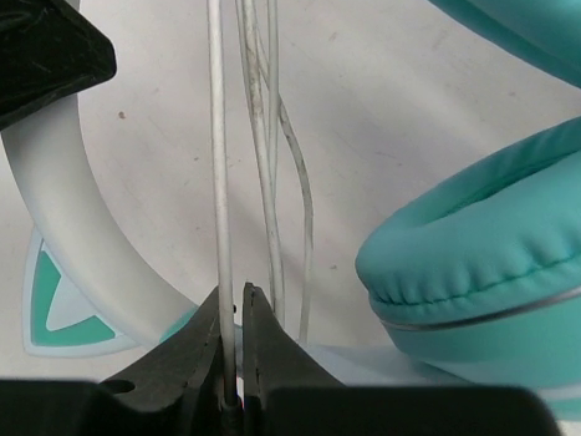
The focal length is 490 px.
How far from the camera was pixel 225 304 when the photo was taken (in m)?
0.12

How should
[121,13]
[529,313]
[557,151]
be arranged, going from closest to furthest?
[529,313] → [557,151] → [121,13]

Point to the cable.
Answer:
(220, 126)

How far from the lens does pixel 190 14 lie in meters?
0.35

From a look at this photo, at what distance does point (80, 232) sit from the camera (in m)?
0.15

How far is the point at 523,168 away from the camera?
0.392 ft

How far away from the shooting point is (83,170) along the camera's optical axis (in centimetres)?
16.0

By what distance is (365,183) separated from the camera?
0.936 ft

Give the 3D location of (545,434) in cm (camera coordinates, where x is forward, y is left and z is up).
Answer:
(3.1, -1.6, -1.4)

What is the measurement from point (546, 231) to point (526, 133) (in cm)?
20.7

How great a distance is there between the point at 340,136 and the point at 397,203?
0.05 meters

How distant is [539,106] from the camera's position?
0.28 metres

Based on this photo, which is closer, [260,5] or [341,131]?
[341,131]

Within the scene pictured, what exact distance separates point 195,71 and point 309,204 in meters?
0.13

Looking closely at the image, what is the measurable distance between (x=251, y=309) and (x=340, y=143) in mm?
192

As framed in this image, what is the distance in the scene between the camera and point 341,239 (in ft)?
0.91

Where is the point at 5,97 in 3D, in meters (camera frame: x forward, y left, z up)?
(0.132, 0.079, 0.034)
